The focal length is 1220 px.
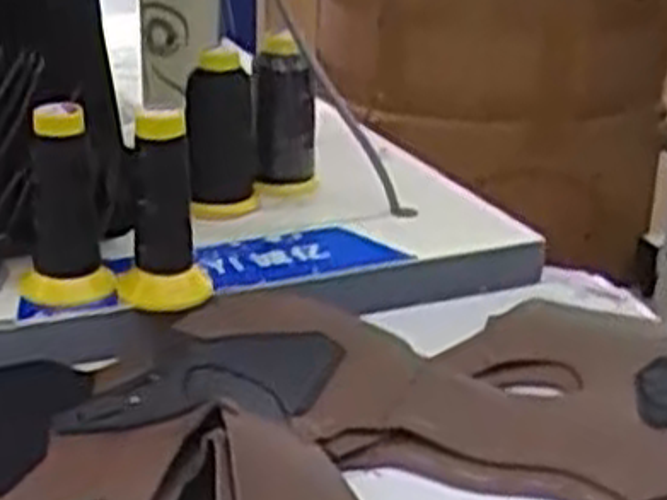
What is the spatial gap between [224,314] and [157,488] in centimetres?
19.2

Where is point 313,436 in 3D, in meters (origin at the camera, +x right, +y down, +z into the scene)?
(-0.010, 0.095, 0.621)

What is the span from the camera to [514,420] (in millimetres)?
667

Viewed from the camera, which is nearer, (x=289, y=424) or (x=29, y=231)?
(x=289, y=424)

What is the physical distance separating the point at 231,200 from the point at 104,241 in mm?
128

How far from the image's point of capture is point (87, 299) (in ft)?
2.429

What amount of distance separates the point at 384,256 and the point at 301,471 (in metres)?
0.271

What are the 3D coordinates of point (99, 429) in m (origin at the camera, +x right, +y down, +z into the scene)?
(-0.118, 0.091, 0.608)

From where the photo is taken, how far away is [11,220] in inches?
29.31

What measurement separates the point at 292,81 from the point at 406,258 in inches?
6.35

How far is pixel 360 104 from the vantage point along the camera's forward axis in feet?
6.881

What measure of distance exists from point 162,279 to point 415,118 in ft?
4.670

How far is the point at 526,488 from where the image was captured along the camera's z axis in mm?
620

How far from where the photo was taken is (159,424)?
1.945 ft

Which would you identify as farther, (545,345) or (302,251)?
(302,251)

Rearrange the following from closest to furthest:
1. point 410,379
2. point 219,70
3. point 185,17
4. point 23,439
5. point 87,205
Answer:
point 23,439, point 410,379, point 87,205, point 219,70, point 185,17

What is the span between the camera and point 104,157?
0.801 meters

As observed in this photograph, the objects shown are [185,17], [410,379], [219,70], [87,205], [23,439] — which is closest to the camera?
[23,439]

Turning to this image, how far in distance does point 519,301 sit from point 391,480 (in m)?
0.210

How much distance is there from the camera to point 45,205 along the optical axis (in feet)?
2.420

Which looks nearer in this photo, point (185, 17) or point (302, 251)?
point (302, 251)

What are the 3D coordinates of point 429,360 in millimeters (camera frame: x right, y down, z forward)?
(54, 64, 705)

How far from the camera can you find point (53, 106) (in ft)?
2.332
